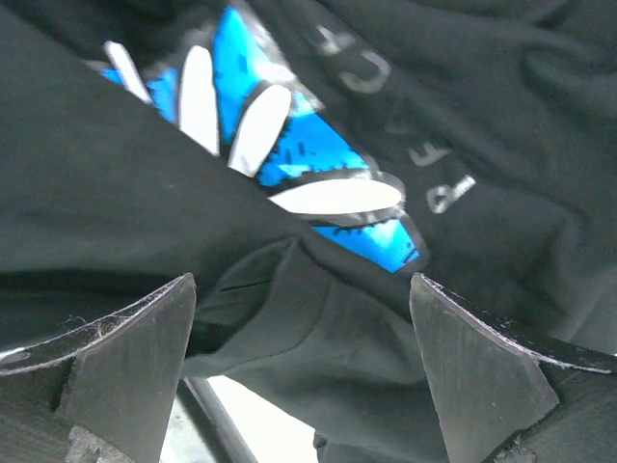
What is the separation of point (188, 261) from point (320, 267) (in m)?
0.067

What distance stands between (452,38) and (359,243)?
0.391 ft

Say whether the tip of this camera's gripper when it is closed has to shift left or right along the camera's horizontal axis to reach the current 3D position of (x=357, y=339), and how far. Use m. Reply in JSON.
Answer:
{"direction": "right", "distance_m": 0.028}

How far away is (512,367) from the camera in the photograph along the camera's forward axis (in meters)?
0.075

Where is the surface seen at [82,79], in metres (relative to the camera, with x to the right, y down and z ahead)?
(-0.099, -0.068, 0.165)

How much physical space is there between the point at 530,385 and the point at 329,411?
0.148 meters

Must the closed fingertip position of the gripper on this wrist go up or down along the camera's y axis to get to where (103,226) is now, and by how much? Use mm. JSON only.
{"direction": "up", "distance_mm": 24}

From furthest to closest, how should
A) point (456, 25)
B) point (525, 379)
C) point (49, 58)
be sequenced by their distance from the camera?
point (456, 25) → point (49, 58) → point (525, 379)

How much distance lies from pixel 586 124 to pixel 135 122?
0.743 feet

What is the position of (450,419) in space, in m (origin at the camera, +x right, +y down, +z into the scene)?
(0.042, 0.054, 0.108)

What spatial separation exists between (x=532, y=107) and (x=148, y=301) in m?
0.210

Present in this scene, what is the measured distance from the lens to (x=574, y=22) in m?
0.185

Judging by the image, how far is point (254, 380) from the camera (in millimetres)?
203

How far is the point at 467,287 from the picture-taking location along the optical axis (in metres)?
0.226

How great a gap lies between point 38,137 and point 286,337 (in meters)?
0.142

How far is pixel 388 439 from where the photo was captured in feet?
0.654

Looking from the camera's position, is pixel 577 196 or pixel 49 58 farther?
pixel 577 196

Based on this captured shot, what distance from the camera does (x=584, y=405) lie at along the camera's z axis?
5.6cm

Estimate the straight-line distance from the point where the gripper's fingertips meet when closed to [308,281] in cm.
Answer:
4.4

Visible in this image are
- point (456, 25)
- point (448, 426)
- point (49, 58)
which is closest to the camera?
point (448, 426)

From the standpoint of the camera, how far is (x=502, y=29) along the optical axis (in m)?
0.189

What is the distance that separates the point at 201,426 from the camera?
1.040 ft

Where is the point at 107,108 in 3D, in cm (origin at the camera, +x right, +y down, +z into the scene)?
(-9.0, -5.6, 16.9)

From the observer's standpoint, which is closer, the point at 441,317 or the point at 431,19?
the point at 441,317

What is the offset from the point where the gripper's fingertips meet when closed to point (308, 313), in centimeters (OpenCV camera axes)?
(0.3, 2.0, 3.8)

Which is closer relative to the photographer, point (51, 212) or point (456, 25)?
point (51, 212)

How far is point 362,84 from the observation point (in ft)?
0.648
